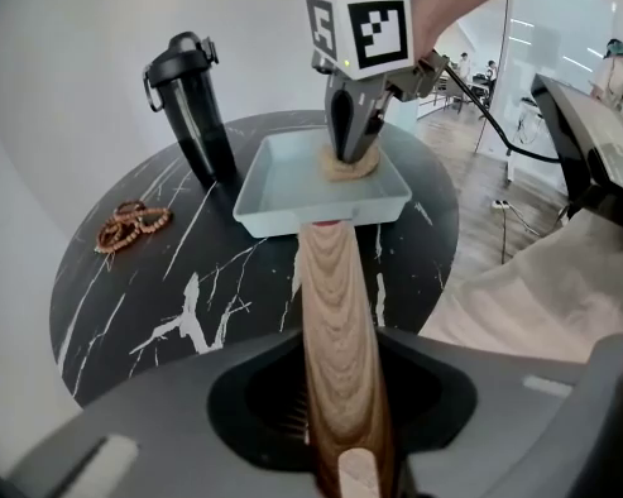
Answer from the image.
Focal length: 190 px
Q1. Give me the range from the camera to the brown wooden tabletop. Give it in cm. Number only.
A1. Not visible.

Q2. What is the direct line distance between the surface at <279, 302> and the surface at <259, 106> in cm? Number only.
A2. 102

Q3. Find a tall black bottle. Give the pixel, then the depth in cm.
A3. <192, 106>, 20 cm

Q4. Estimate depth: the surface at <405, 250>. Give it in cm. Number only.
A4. 16

